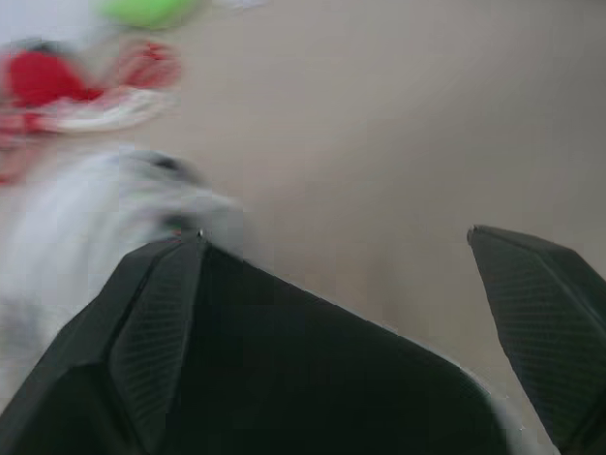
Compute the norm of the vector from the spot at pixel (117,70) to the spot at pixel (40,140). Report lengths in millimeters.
121mm
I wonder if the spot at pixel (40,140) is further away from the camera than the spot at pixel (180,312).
Yes
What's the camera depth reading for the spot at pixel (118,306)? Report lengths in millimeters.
63mm
